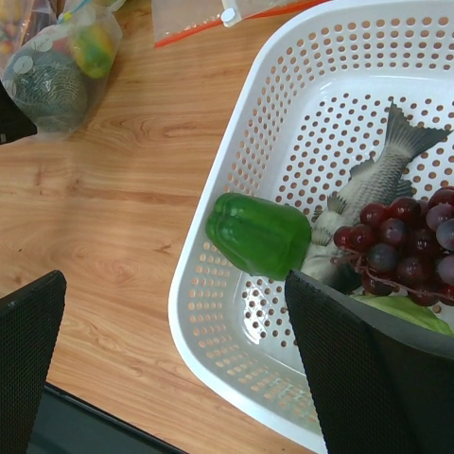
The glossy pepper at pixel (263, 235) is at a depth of 0.302 m.
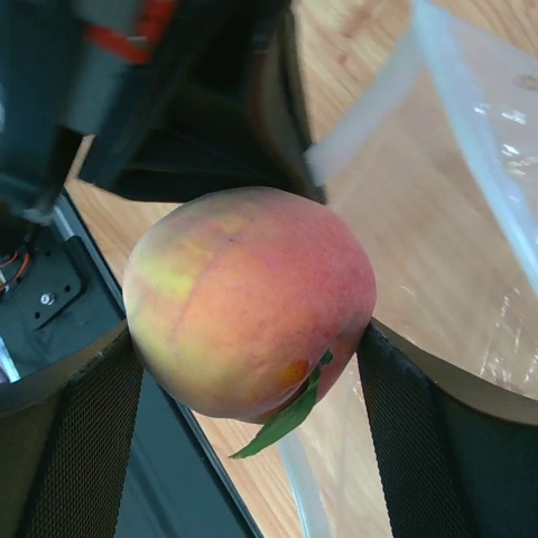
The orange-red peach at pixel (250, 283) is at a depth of 0.102 m.
